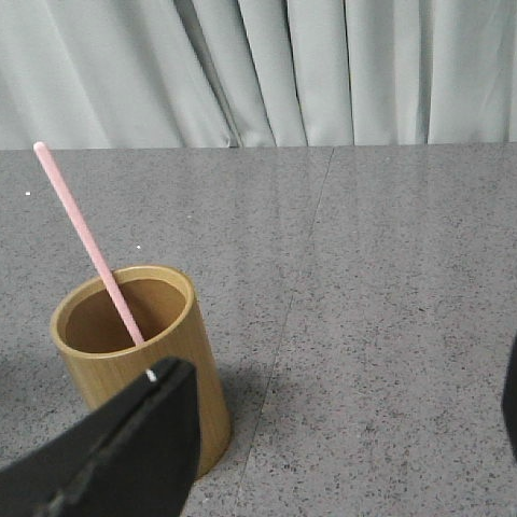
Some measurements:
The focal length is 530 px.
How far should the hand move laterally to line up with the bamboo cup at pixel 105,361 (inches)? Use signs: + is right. -5.0
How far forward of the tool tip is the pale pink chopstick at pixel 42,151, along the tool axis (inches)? 8.4
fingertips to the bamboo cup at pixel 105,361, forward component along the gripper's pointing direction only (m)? 0.144
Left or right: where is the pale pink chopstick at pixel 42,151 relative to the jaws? left
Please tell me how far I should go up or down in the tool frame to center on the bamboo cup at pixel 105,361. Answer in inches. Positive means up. -3.4
